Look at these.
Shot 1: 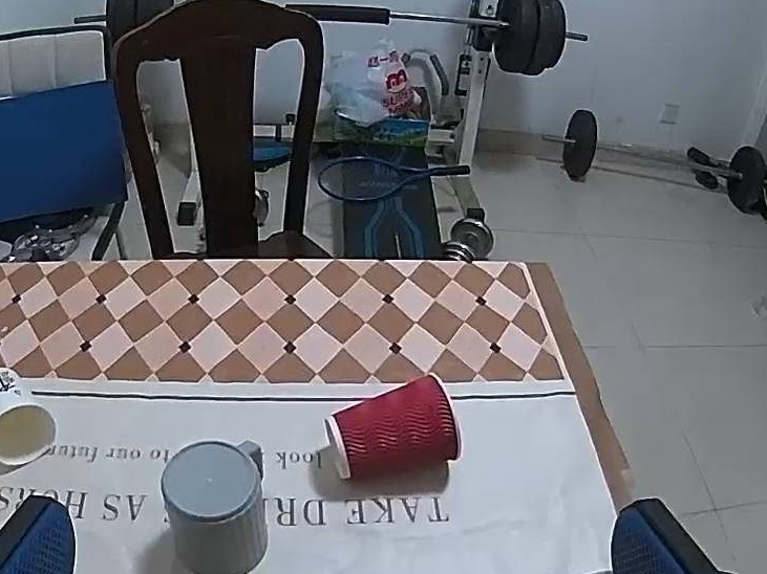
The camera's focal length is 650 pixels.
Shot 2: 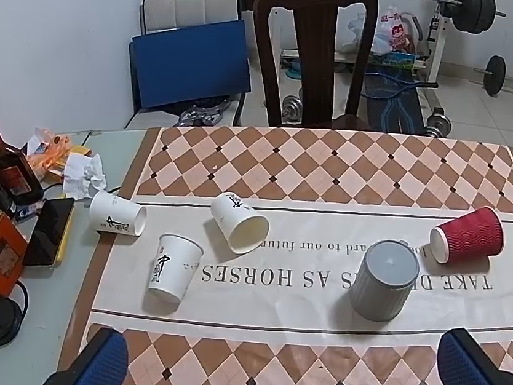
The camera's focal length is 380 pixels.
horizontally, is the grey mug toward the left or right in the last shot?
Right.
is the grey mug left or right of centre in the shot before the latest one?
Left.
